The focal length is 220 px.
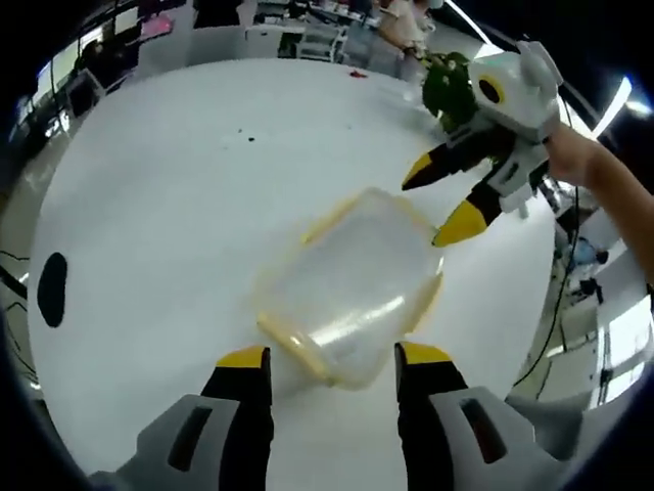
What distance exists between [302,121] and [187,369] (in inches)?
16.82

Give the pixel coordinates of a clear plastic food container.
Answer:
(347, 283)

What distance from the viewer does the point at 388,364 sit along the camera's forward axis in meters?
0.201

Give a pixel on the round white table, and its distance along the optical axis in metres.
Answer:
(175,194), 0.217 metres

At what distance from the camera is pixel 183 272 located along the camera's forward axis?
0.183 m

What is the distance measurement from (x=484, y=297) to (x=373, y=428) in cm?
27.1

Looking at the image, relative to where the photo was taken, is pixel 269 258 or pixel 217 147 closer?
pixel 269 258

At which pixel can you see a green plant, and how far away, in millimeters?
(441, 83), 399 millimeters

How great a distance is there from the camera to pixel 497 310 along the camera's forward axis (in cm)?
29.0

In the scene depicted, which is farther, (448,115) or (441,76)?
(448,115)

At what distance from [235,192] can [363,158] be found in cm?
22.6

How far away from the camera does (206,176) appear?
0.803ft

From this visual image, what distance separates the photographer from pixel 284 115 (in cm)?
36.5

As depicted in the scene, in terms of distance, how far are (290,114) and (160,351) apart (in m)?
0.440

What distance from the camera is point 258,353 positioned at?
89 millimetres

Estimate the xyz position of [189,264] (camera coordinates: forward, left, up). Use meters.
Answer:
(0.189, 0.147, -0.018)

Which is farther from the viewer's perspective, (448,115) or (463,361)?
(448,115)

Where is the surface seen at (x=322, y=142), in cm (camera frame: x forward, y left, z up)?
(34.6, 1.7, 18.0)

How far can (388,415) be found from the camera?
6.77 inches

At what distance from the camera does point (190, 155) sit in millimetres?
253
